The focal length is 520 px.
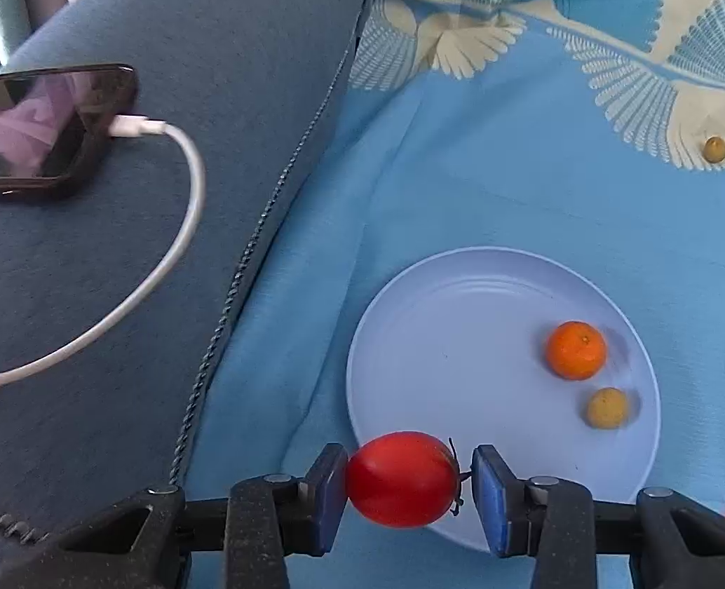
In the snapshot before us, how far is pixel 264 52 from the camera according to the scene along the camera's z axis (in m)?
0.291

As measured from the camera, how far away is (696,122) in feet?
1.441

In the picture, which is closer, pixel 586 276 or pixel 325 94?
pixel 586 276

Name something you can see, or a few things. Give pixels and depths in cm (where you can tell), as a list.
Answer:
- blue sofa armrest [113,213]: 18.9 cm
- phone [1,132]: 17.9 cm
- small yellow fruit [608,407]: 27.9 cm
- pale blue plate [449,346]: 31.1 cm
- red tomato [402,479]: 12.8 cm
- white charging cable [176,255]

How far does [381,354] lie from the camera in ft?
0.980

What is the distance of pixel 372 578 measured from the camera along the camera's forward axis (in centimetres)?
24.1

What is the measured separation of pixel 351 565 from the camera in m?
0.243

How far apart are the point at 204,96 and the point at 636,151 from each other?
37.4cm

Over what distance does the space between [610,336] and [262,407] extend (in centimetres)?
22.0

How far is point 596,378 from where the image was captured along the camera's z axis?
30.1 cm

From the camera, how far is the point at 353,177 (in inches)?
14.66

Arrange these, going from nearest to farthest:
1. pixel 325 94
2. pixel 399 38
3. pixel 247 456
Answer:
pixel 247 456
pixel 325 94
pixel 399 38

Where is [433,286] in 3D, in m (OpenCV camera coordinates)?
(0.044, -0.005, 0.323)

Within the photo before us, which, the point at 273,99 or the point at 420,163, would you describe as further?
the point at 420,163

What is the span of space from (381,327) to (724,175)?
39.6cm

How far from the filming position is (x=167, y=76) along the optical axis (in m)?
0.234

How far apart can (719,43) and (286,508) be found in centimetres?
63.1

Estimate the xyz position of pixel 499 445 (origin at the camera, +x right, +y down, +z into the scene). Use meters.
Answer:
(0.078, 0.086, 0.283)
